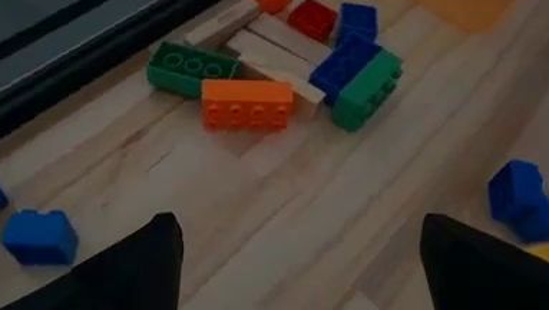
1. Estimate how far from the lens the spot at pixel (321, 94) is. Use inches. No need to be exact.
14 inches
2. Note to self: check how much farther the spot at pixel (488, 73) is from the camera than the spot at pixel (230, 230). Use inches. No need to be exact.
4 inches
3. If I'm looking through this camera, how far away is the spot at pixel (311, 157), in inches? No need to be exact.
13 inches
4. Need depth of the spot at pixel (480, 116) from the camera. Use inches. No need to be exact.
15 inches
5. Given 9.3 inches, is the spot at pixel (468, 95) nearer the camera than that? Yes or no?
no
